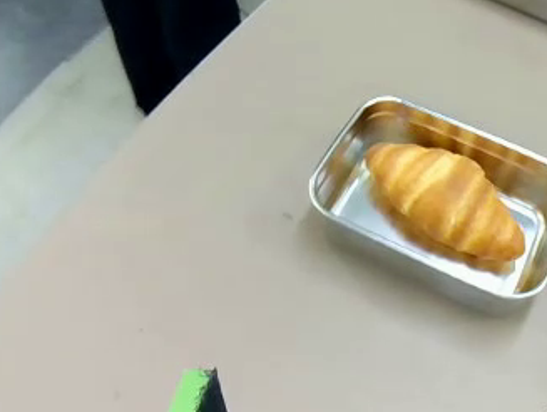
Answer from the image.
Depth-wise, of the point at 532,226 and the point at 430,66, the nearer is the point at 532,226.
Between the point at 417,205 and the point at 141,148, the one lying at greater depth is the point at 141,148.
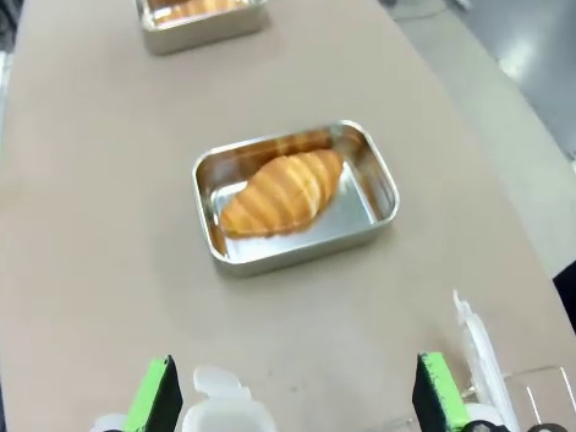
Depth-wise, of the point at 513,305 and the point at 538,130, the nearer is the point at 513,305.
